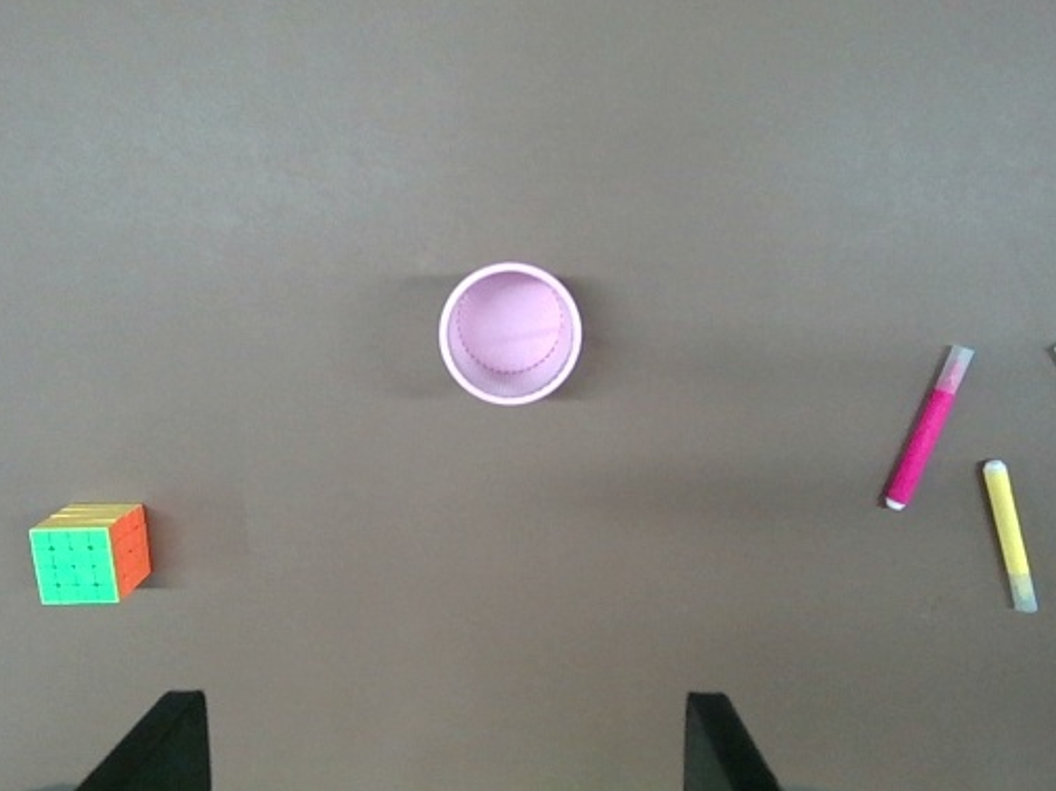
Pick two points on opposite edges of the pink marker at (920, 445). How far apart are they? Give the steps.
Physical span ≈ 13.3 cm
Edge pixels: (893, 509), (963, 347)
Span in pixels = √((963 - 893)² + (509 - 347)²) = 176 px
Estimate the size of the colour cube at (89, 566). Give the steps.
Physical span ≈ 7.6 cm
Edge pixels: (89, 505), (89, 603)
Span in pixels = 603 - 505 = 98 px
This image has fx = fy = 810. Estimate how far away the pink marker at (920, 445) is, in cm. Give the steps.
Depth = focal length × physical span / span in pixels = 810 × 13.3 / 176 = 61.2 cm
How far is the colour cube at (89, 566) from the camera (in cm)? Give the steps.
Depth = focal length × physical span / span in pixels = 810 × 7.6 / 98 = 62.8 cm
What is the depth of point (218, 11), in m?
0.560
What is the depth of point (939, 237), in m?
0.594
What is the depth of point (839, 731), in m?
0.688
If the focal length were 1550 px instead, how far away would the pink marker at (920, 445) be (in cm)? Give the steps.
Depth = focal length × physical span / span in pixels = 1550 × 13.3 / 176 = 117.1 cm
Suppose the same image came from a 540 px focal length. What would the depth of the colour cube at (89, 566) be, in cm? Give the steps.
Depth = focal length × physical span / span in pixels = 540 × 7.6 / 98 = 41.9 cm
